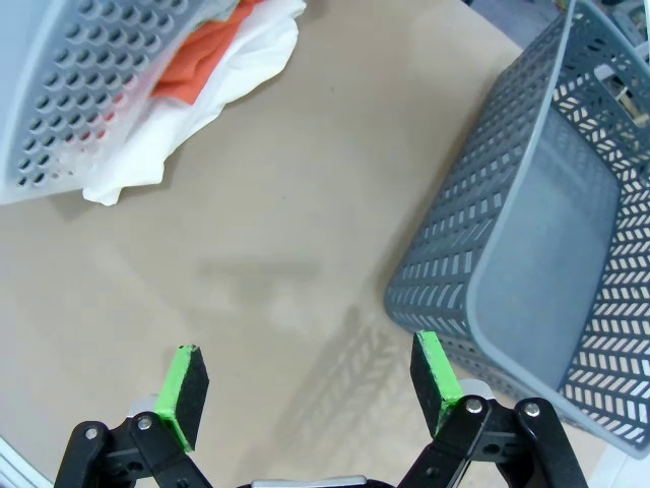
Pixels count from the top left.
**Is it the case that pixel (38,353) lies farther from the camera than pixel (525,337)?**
no

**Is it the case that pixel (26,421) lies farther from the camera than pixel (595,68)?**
no

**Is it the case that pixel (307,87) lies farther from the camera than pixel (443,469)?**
yes

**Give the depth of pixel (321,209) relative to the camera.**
0.257m

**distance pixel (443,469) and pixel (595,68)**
0.355m

